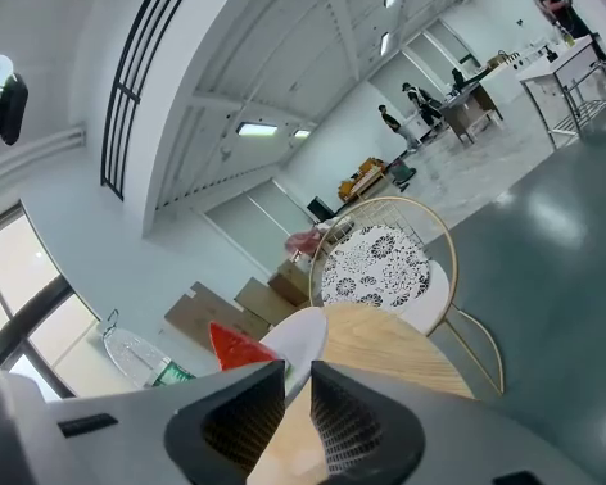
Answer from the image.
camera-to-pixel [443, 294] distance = 0.4 meters
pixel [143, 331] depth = 1.7 meters
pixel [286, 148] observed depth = 5.7 meters
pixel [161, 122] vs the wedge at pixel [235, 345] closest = the wedge at pixel [235, 345]
